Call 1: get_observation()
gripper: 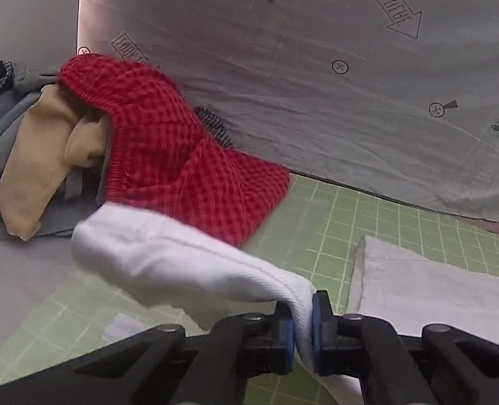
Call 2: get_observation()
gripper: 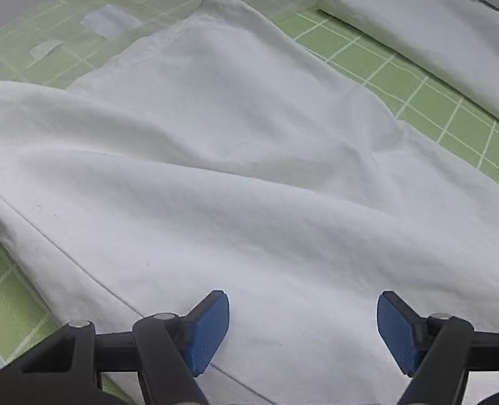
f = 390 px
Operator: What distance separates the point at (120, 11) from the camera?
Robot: About 33.3 cm.
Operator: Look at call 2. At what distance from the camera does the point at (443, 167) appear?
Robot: I'd estimate 24.1 cm.
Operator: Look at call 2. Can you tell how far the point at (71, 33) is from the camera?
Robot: Roughly 31.1 cm from the viewpoint.
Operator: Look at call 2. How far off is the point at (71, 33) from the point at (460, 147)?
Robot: My estimate is 35.2 cm.
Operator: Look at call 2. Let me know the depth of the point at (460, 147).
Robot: 27.6 cm.
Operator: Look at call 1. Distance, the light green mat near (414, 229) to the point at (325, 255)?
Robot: About 18.0 cm apart.
